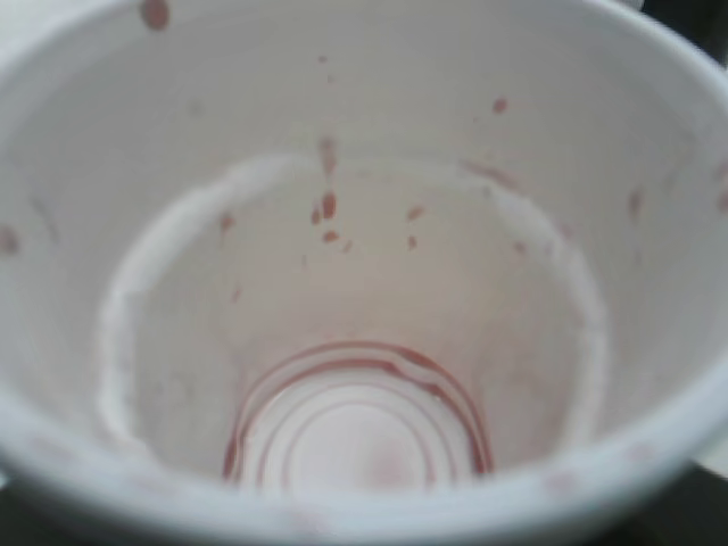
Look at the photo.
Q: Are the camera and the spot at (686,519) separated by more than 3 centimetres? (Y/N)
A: Y
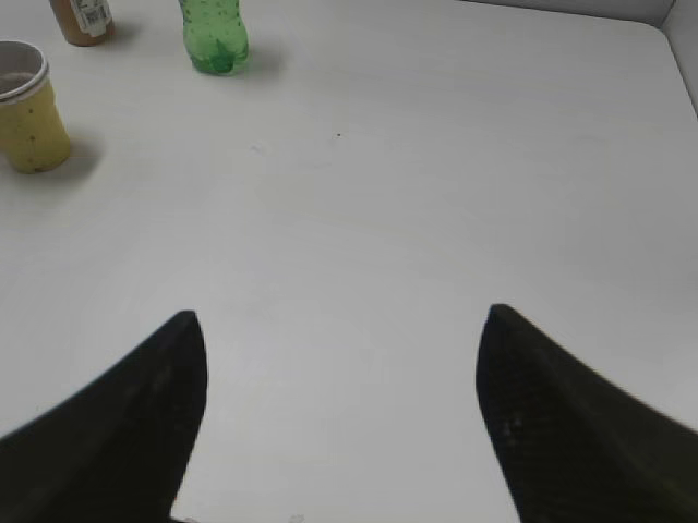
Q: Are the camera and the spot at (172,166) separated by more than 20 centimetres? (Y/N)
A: Y
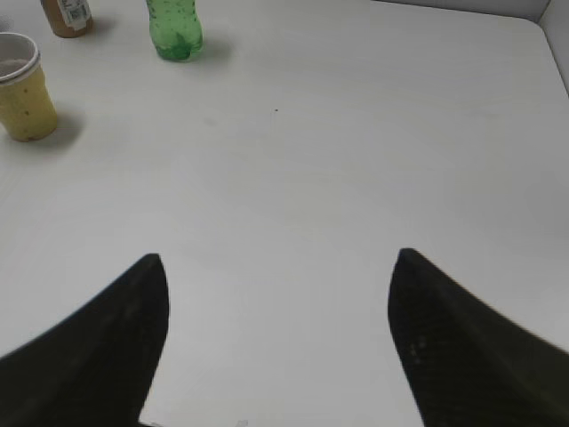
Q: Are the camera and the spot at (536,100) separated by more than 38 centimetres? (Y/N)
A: Y
